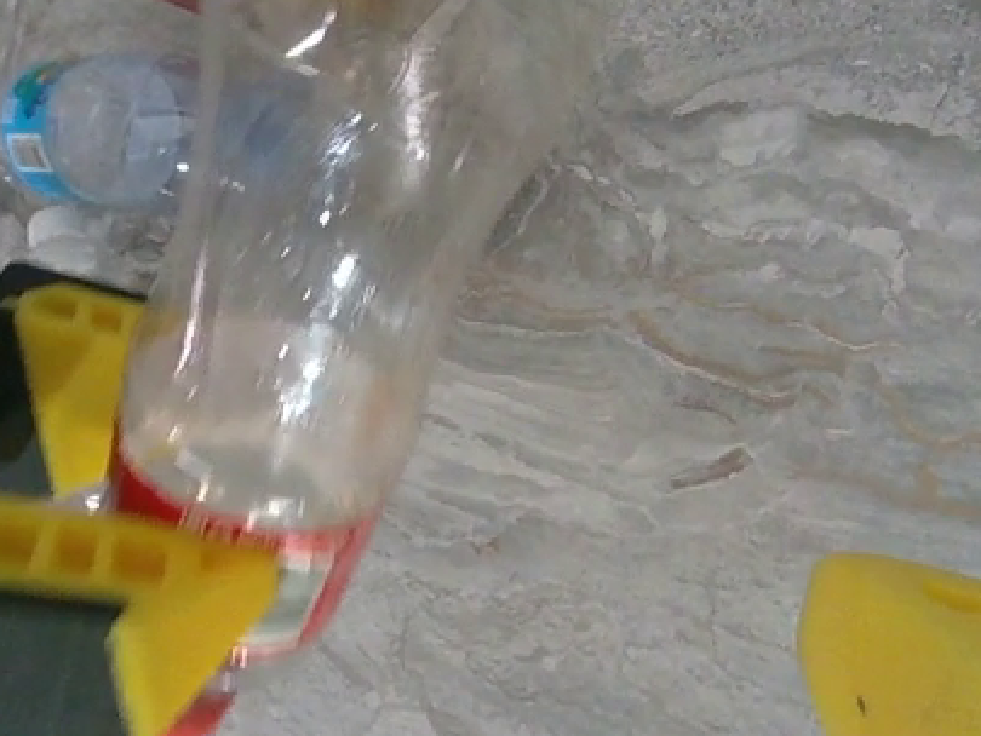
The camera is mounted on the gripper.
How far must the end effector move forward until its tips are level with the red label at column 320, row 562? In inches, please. 3.0
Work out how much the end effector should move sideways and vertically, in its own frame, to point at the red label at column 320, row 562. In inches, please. left 0.4 / down 2.6
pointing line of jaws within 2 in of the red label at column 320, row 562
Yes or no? No
